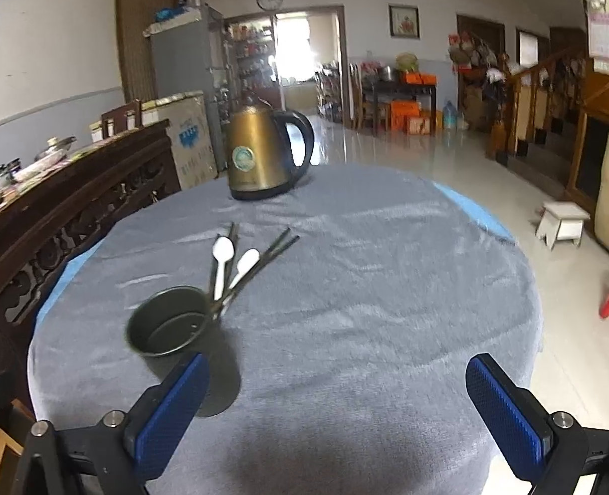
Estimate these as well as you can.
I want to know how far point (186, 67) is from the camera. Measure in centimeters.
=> 253.7 cm.
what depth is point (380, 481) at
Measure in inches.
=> 7.3 in.
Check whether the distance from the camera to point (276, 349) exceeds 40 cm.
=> No.
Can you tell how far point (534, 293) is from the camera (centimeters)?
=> 33.2 cm.
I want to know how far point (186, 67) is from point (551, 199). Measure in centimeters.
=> 355.1 cm.
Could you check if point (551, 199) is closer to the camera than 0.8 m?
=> No.
